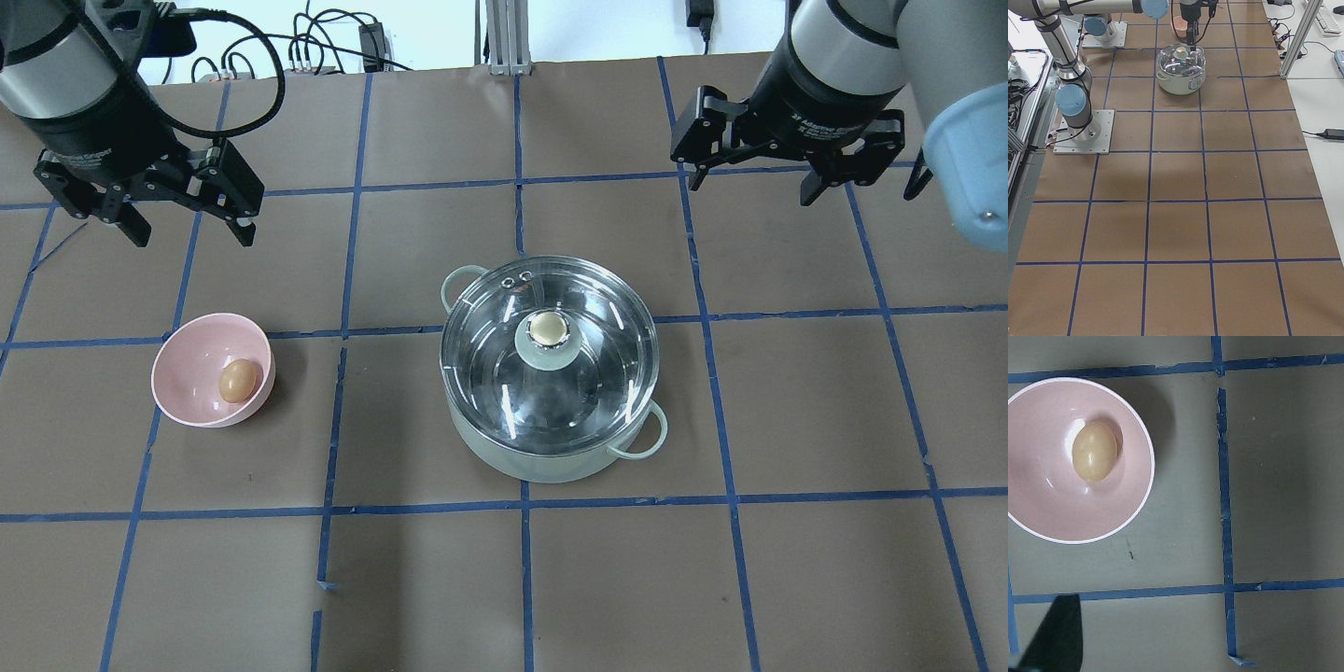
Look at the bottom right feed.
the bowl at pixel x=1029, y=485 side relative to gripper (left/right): left
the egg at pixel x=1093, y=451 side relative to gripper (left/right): left
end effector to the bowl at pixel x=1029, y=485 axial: 28.8 cm
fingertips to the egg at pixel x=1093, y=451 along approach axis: 28.0 cm
